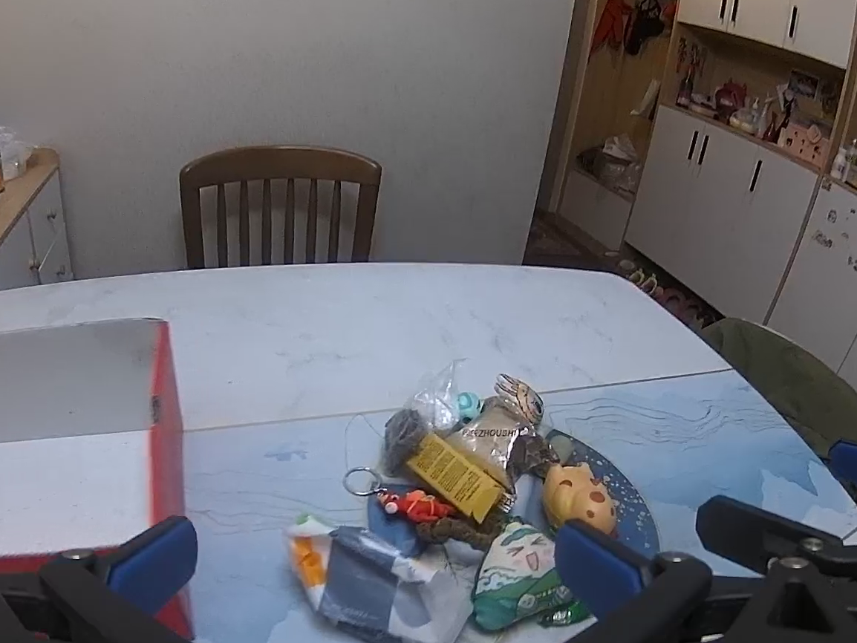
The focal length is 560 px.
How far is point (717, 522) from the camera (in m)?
0.151
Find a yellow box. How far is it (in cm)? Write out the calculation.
Position in the image: (438, 464)
Opposite edges: (441, 495), (469, 459)
Size in the image = sqrt((469 - 441)**2 + (495 - 459)**2) = 46 px
Actual size ~ 3.3 cm
Depth = focal length * actual size / size in the image = 560 * 3.3 / 46 = 40.2 cm
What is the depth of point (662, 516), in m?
0.431
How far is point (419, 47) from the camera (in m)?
1.141
